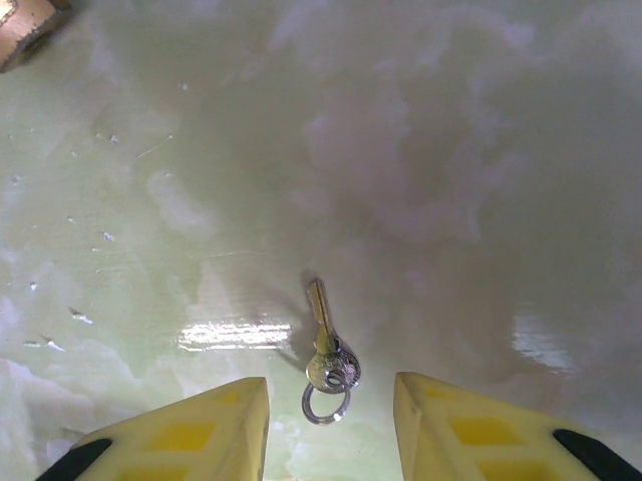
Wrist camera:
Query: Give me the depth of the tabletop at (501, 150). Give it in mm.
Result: ~96 mm
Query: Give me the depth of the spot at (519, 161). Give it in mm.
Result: ~95 mm
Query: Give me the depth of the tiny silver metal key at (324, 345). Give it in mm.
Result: ~115 mm
